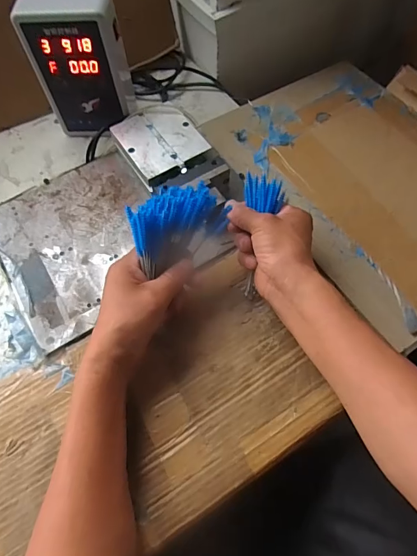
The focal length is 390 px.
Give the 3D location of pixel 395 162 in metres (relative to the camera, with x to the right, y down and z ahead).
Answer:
(0.259, -0.160, 0.531)

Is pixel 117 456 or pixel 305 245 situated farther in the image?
pixel 305 245

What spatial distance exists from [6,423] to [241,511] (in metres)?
0.258

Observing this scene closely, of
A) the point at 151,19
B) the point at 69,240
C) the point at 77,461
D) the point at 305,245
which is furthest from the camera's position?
the point at 151,19

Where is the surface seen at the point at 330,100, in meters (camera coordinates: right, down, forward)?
(0.191, -0.278, 0.597)

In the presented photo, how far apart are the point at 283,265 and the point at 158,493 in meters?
0.243

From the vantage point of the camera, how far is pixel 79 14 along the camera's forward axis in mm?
423

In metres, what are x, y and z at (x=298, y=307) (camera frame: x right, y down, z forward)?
(0.084, 0.027, 0.364)

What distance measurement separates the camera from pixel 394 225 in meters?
0.488

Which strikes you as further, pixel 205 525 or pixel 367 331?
pixel 205 525

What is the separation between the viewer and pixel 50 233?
491 mm

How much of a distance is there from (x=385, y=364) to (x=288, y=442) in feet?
0.424

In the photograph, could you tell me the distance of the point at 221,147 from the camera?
55.5 centimetres

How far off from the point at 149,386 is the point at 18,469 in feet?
0.481

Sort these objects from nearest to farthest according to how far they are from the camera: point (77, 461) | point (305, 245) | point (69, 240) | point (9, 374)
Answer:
1. point (77, 461)
2. point (305, 245)
3. point (9, 374)
4. point (69, 240)

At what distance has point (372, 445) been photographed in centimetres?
32.4

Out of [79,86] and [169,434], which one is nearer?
[169,434]

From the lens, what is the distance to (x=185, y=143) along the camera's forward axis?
498 millimetres

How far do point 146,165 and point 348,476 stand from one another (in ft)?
1.418

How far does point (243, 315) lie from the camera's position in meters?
0.437

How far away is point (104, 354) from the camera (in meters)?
0.347

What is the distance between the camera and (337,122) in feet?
1.875

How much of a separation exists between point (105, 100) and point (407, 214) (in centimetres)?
42.7
